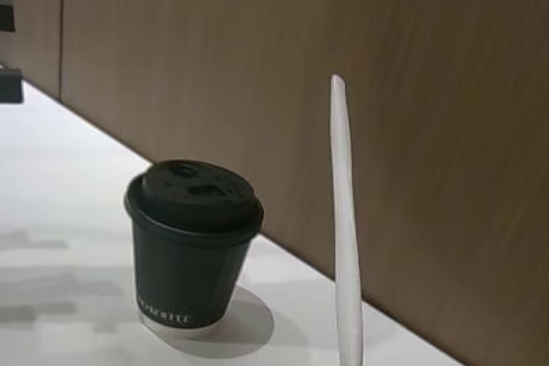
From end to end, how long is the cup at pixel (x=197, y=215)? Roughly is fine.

12 cm end to end.

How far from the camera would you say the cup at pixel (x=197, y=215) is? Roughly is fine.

It's 33 cm away.

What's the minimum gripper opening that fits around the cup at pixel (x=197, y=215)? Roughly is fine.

My estimate is 8 cm.

